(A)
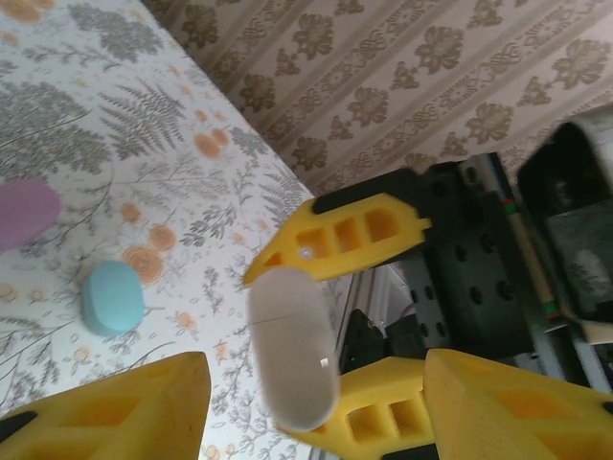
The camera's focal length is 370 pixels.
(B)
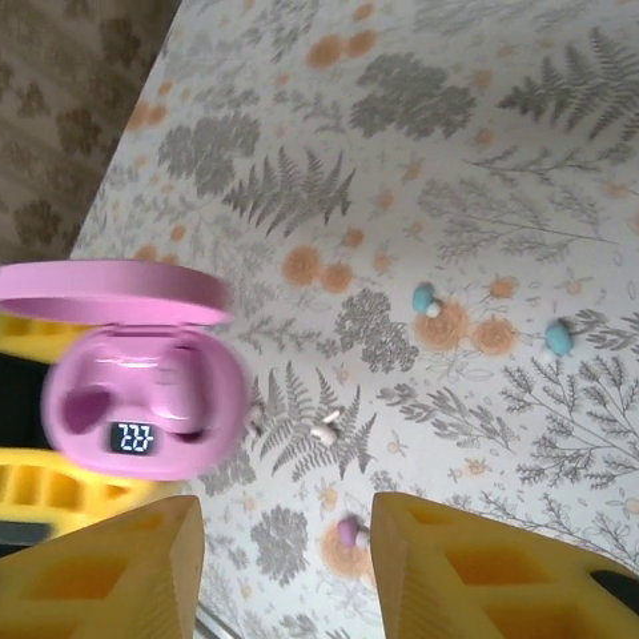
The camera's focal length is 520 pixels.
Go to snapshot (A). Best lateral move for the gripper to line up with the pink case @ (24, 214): left.
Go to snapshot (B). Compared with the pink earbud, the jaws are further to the right in the image.
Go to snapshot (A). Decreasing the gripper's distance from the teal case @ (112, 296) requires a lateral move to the left.
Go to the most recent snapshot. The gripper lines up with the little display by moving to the left.
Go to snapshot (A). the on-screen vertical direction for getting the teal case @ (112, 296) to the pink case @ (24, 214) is up
